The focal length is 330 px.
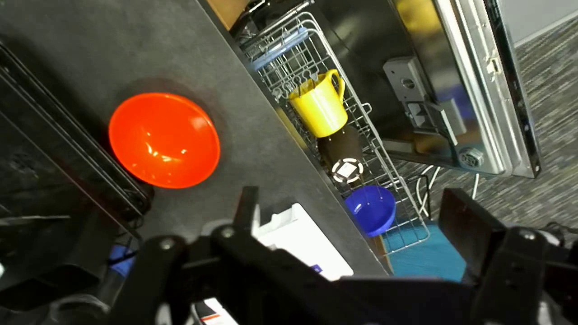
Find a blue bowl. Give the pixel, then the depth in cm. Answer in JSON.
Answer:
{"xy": [371, 209], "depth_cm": 80.0}

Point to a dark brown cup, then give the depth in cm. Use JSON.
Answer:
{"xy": [341, 151], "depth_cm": 66.4}

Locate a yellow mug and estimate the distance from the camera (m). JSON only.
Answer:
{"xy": [320, 108], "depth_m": 0.618}

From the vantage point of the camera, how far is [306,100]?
0.610m

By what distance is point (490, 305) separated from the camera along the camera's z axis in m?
0.073

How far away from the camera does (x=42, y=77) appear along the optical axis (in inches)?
16.35

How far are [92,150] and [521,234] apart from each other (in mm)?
470

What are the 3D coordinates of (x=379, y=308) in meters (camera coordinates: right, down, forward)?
(0.022, 0.036, 0.081)

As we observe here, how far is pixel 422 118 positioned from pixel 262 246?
0.769 meters

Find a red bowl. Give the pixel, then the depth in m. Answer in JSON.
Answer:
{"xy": [165, 140], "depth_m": 0.463}

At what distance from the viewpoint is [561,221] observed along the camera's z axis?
174.5 cm

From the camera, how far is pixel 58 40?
39.6 cm

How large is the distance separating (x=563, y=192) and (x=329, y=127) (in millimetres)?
1649

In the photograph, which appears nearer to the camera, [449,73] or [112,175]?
[112,175]

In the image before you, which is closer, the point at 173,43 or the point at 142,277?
the point at 142,277

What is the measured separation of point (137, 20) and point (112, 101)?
114 mm

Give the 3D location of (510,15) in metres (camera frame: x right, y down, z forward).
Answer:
(0.793, -0.530, 1.190)

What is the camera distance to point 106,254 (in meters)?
0.450

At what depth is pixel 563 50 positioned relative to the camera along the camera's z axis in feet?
4.165

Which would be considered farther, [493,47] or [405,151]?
[405,151]

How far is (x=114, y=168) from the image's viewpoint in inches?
17.53

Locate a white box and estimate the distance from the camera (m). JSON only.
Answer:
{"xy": [302, 244], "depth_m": 0.538}
